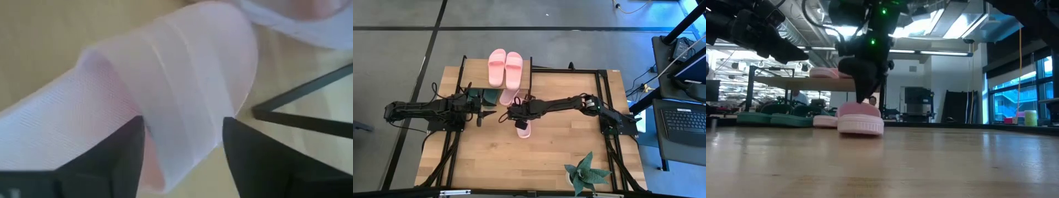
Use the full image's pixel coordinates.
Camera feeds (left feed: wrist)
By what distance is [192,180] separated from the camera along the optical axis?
0.625 feet

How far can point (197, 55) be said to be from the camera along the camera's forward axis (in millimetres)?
149

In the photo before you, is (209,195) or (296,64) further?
(296,64)

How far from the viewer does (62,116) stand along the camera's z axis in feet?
0.474

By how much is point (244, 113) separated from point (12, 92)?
7.26 inches

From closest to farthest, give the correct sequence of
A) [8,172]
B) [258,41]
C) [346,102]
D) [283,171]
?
[8,172] < [283,171] < [258,41] < [346,102]

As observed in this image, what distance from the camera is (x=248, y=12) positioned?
202 millimetres

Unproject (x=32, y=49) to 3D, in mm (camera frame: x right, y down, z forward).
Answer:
(-96, -34, 143)

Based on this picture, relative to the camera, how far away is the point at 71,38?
6.00 inches

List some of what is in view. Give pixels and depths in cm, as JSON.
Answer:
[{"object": "strap", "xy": [182, 75], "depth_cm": 14.1}]

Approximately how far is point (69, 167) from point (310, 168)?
0.217ft

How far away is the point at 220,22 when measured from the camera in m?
0.169

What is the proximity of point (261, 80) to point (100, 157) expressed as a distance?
0.617 ft

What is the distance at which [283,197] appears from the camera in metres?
0.065

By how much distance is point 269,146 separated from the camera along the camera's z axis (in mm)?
77

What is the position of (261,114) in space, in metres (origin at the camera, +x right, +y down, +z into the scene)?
(0.074, 0.014, 0.202)

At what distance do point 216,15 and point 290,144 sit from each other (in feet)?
0.503

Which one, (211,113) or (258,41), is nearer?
(211,113)
